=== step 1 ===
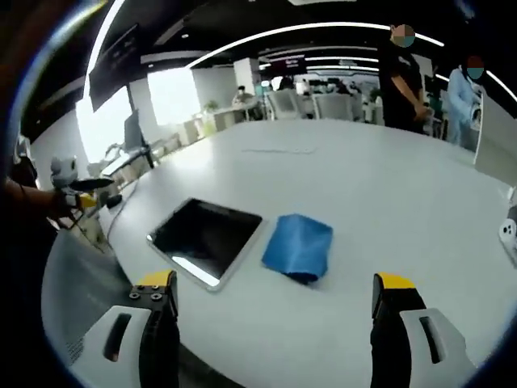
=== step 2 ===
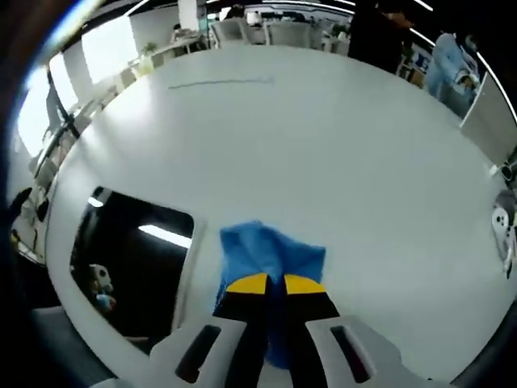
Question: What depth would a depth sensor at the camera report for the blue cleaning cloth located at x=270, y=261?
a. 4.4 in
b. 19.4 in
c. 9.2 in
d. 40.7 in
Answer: a

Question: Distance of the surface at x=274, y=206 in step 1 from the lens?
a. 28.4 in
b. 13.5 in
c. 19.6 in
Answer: b

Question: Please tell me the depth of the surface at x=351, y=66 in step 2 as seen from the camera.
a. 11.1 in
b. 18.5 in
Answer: b

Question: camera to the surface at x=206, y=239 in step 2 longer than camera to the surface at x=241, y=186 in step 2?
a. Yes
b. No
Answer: b

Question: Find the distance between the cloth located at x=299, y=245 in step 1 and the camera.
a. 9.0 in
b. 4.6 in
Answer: a

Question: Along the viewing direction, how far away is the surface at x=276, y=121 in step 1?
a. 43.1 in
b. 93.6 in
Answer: a

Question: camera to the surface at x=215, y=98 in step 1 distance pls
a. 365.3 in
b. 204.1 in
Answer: b

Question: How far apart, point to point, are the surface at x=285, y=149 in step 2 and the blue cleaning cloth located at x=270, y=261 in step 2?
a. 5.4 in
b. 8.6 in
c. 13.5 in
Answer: a

